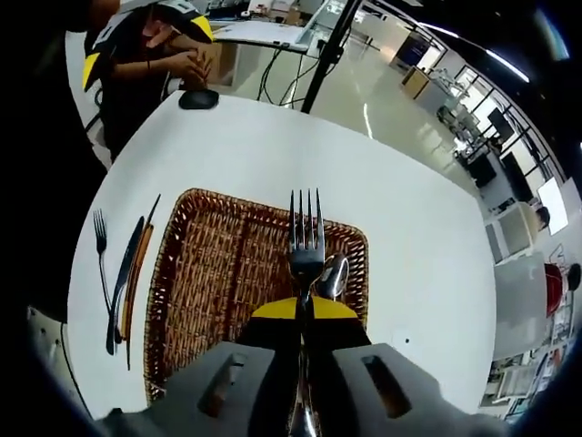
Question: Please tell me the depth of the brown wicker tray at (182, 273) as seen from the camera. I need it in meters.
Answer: About 0.203 meters.

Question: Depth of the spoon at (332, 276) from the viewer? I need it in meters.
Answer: About 0.234 meters.

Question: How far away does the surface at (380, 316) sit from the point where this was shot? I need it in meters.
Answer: About 0.260 meters.

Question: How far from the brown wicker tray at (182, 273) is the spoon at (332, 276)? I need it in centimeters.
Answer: About 19.5 centimeters.

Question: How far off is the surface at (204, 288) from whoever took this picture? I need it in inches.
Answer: About 8.1 inches.

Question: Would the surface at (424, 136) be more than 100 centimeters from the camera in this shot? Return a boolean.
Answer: True

